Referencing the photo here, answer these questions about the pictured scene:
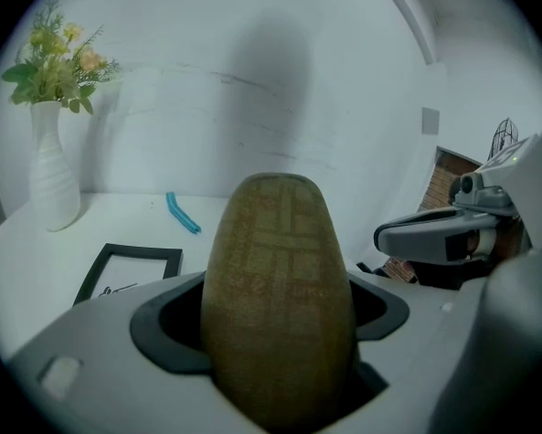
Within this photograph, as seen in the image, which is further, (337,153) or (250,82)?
(337,153)

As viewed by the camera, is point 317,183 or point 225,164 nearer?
point 225,164

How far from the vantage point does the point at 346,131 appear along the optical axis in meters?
0.386

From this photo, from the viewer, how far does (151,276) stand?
0.398 feet

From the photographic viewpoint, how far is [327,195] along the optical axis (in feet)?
1.658

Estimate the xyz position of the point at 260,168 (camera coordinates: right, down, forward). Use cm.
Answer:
(-2.6, -12.6, 34.5)

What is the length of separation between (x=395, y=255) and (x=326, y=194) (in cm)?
43.9

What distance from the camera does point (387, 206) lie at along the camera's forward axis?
85.8 centimetres

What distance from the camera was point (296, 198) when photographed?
92mm

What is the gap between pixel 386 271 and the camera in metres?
1.216

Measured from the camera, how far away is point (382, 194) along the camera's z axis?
2.357ft

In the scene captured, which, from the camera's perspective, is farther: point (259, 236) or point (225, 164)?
point (225, 164)

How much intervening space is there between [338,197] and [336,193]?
3.1 centimetres

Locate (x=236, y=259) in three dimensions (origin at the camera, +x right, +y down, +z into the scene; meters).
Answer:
(-0.018, 0.023, 0.070)

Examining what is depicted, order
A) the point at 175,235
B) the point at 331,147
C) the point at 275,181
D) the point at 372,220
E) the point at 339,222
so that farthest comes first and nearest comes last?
the point at 372,220 > the point at 339,222 > the point at 331,147 > the point at 175,235 > the point at 275,181

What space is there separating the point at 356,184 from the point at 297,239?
0.622 meters

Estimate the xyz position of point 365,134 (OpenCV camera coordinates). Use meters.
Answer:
(0.370, -0.321, 0.425)

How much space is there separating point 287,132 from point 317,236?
1.095 feet

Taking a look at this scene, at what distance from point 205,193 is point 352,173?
1.780ft

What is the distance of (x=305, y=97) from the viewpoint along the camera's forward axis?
0.929ft

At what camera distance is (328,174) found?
45.2cm

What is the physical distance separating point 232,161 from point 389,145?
77.4cm

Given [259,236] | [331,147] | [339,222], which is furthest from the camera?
[339,222]
